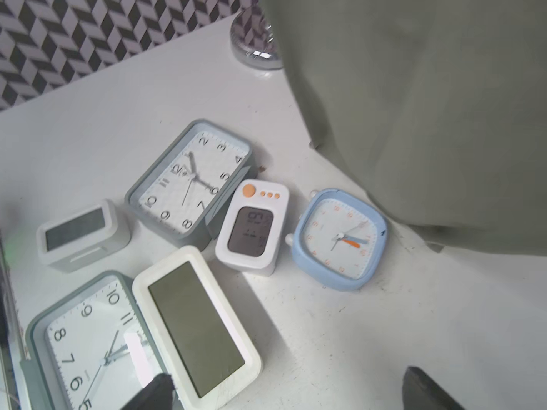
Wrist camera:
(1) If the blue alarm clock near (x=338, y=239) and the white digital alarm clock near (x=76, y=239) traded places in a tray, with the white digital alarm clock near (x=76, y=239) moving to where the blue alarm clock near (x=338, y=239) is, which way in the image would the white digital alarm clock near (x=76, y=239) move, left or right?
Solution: Right
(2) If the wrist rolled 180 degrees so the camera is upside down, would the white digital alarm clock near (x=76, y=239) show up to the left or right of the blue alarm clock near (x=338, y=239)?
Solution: Right
